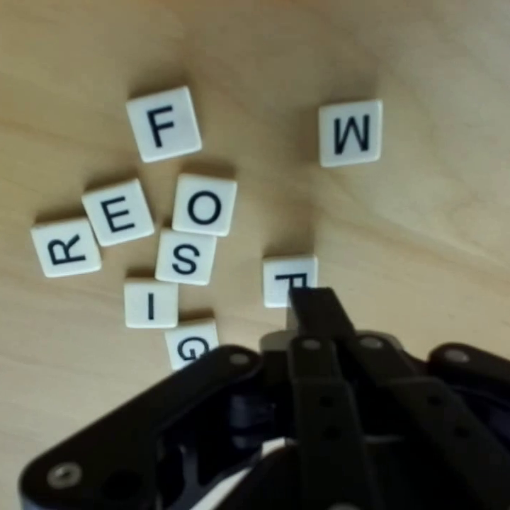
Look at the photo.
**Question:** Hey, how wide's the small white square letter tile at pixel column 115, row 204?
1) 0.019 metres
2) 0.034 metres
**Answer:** 1

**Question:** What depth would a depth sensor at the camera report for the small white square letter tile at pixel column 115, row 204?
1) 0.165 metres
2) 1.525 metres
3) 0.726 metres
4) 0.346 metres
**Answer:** 1

